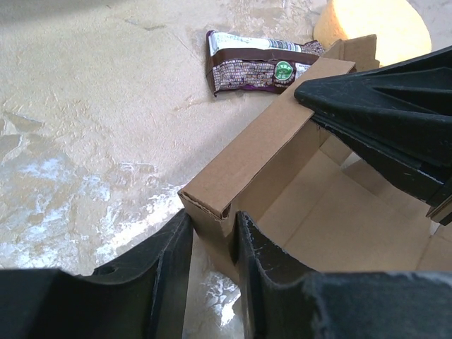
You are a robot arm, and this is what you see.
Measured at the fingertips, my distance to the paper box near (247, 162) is 4.0 centimetres.
